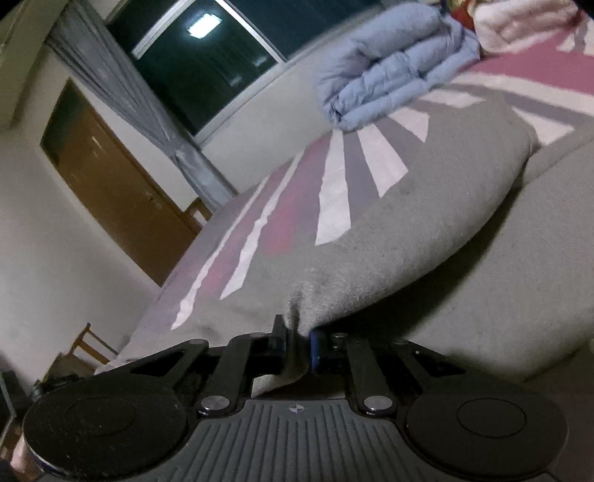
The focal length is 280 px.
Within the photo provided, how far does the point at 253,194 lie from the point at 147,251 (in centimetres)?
159.4

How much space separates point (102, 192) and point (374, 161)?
2363 millimetres

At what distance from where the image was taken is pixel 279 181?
3.079 ft

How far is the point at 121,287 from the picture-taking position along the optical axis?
7.074 ft

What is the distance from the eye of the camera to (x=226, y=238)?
82.3 centimetres

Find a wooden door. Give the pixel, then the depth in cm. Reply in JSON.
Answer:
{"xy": [119, 193], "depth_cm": 191.6}

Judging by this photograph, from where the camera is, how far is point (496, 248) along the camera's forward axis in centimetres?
16.8

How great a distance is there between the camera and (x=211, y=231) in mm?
1112

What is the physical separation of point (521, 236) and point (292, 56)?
174.6 cm

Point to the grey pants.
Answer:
[408, 223]

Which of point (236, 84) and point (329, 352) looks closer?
point (329, 352)

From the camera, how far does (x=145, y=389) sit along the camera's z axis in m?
0.056

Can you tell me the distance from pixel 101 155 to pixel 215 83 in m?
1.127

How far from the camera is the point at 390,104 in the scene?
649 millimetres

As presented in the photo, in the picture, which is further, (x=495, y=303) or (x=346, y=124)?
(x=346, y=124)

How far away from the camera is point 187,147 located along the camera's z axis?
164.8 centimetres

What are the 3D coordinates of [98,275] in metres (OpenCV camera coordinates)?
(-1.747, 0.161, 1.999)

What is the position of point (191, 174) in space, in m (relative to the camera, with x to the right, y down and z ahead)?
(-0.696, -0.554, 1.701)
